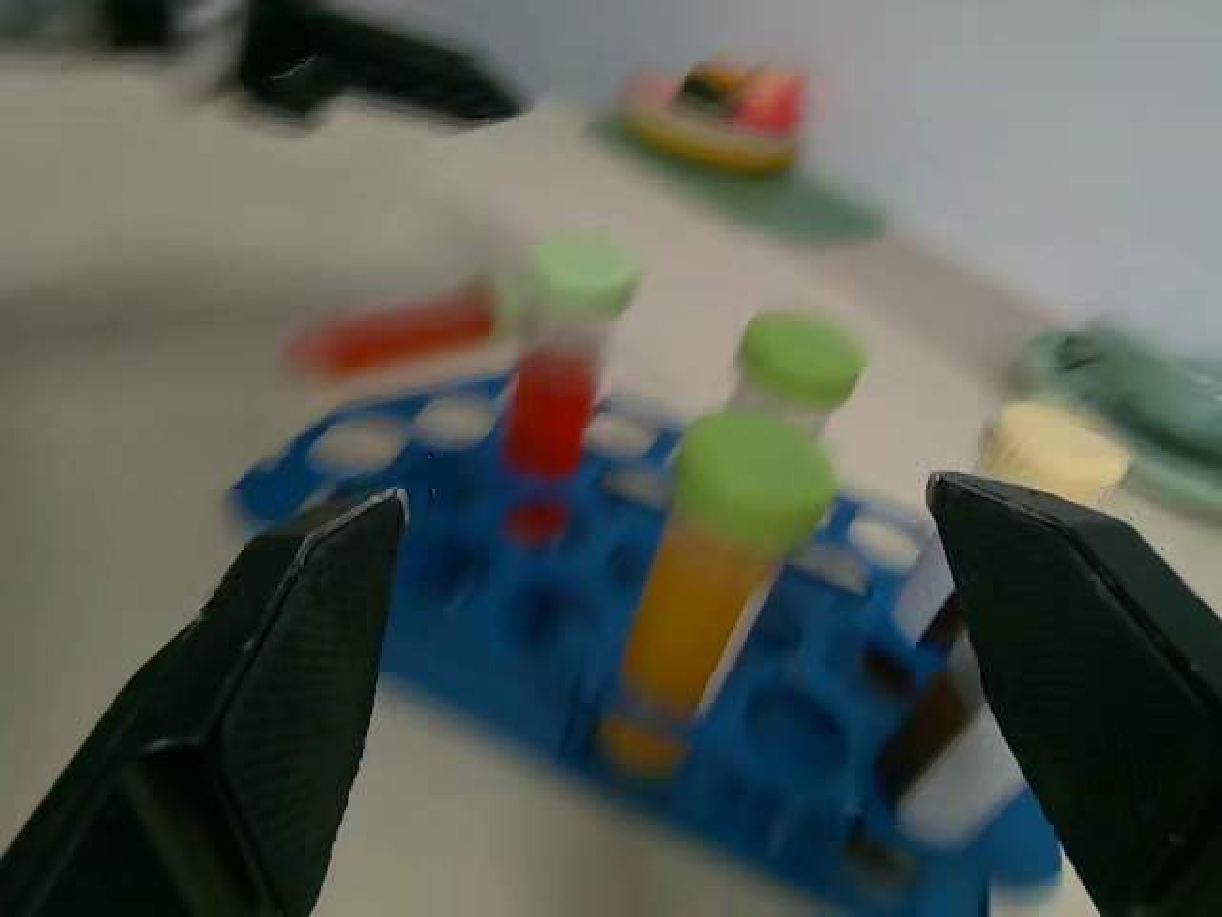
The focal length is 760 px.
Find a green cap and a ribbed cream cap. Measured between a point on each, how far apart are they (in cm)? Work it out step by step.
Green cap: at (753, 478), depth ≈ 15.5 cm
Ribbed cream cap: at (1037, 447), depth ≈ 18.5 cm
Difference across the image ≈ 7.8 cm
Depth difference = 18.5 - 15.5 = 3.0 cm
Distance = sqrt(difference across the image^2 + depth difference^2) = sqrt(7.8^2 + 3.0^2) = 8.4 cm
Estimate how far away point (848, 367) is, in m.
0.210
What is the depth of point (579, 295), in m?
0.213
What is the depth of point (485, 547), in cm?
22.7
